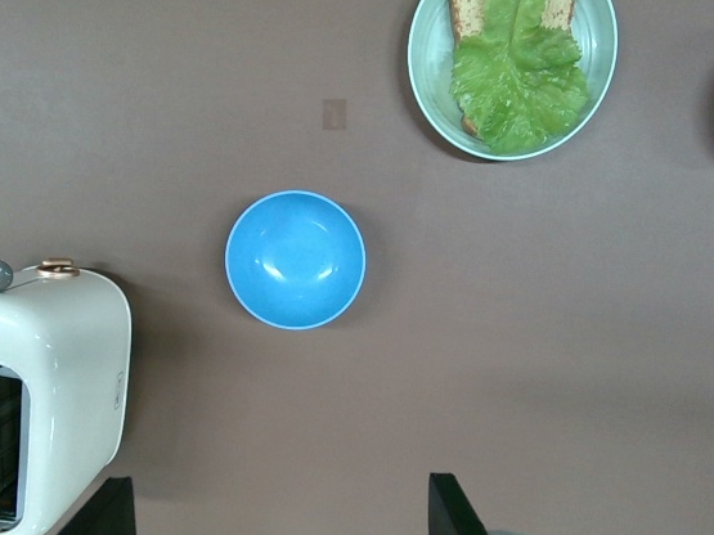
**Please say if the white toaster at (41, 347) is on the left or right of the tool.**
Confirmed: left.

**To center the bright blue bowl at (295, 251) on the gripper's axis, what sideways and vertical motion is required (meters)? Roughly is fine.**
The gripper should go 0.01 meters left and 0.08 meters up.

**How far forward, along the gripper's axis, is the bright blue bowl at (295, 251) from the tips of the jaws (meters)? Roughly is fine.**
0.36 meters ahead.

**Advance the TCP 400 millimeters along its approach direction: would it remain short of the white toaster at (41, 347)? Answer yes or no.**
no

